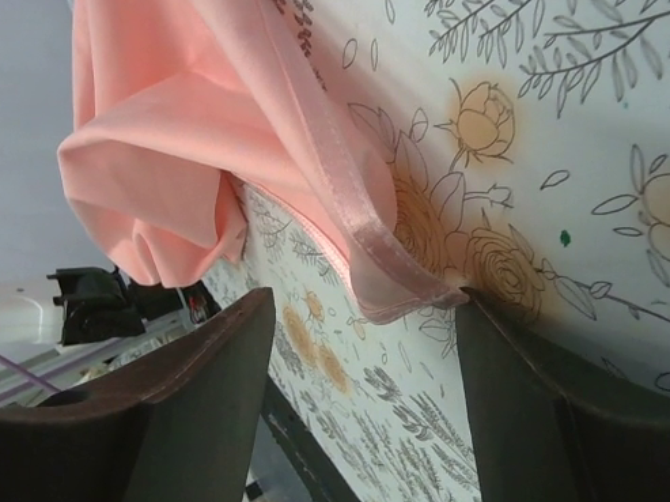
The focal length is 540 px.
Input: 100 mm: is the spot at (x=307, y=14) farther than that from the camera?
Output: Yes.
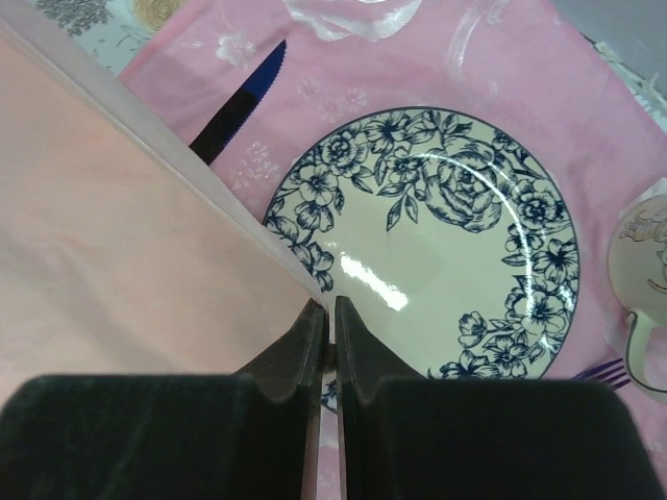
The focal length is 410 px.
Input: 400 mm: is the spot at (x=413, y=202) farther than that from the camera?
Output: No.
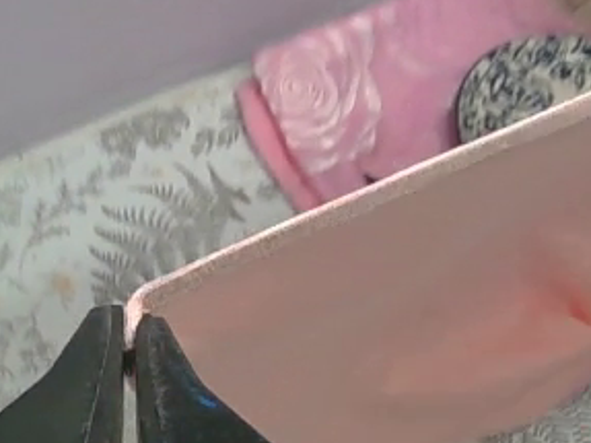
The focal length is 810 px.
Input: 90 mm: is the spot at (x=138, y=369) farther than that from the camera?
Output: Yes.
